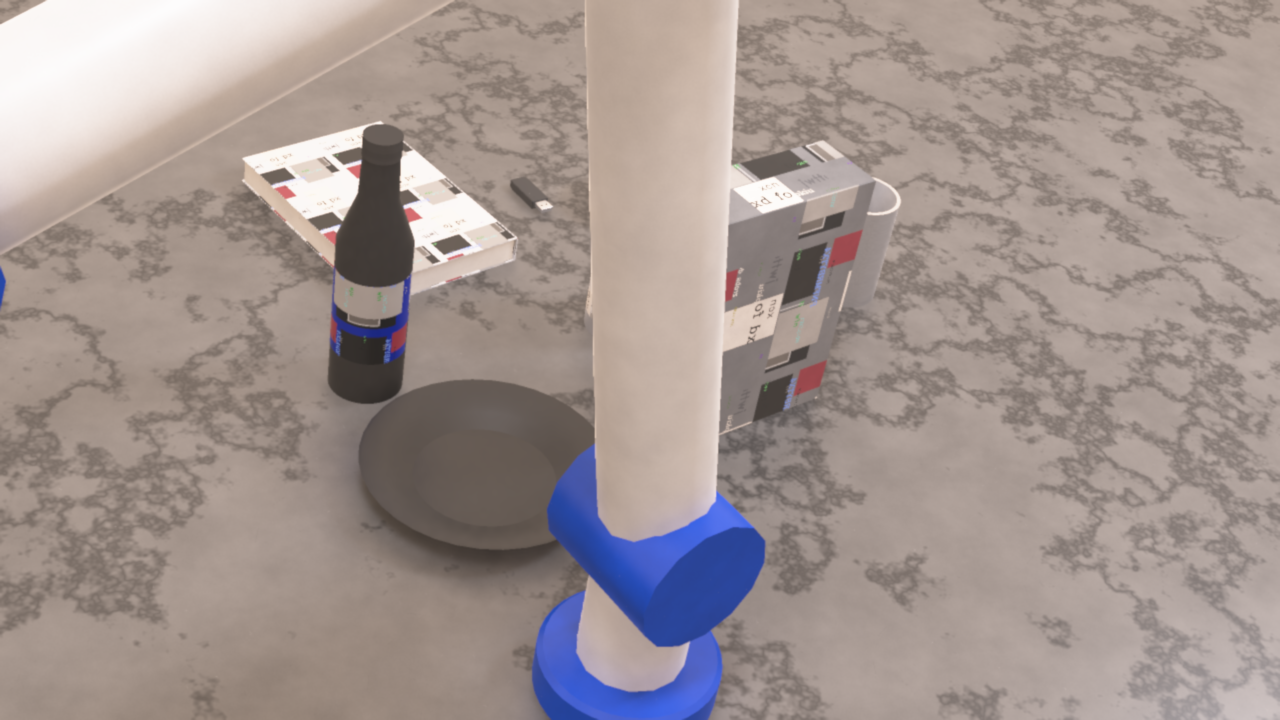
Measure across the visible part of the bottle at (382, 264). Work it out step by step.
Actual size ≈ 5.8 cm
Edges: (334, 261), (412, 266)
Size in the image = √((412 - 334)² + (266 - 261)²) = 78 px
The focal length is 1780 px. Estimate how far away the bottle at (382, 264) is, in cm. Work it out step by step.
Depth = focal length × actual size / size in the image = 1780 × 5.8 / 78 = 132.4 cm
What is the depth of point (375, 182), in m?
1.301
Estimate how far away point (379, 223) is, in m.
1.318
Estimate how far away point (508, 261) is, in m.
1.592
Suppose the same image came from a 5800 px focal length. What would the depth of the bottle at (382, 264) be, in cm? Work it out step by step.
Depth = focal length × actual size / size in the image = 5800 × 5.8 / 78 = 431.3 cm
